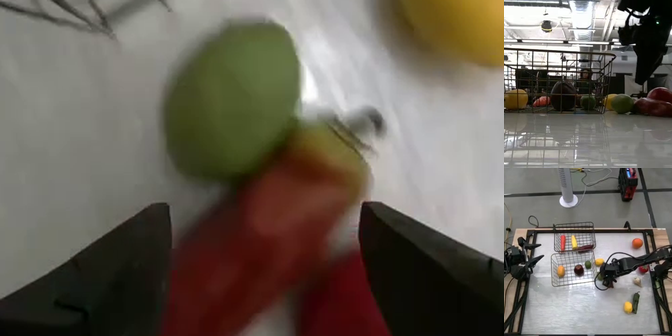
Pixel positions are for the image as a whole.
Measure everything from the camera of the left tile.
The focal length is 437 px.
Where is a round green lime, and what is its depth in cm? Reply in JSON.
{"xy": [231, 102], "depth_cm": 13.8}
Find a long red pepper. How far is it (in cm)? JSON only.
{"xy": [253, 246], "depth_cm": 14.6}
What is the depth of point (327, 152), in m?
0.15
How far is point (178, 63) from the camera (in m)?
0.18
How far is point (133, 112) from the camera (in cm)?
18.1
